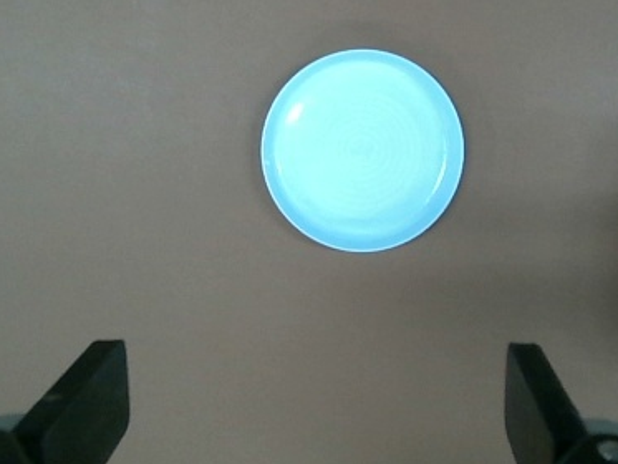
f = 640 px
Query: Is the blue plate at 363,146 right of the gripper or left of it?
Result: Right.
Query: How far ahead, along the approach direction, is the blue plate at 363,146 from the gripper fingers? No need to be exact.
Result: 44 centimeters.
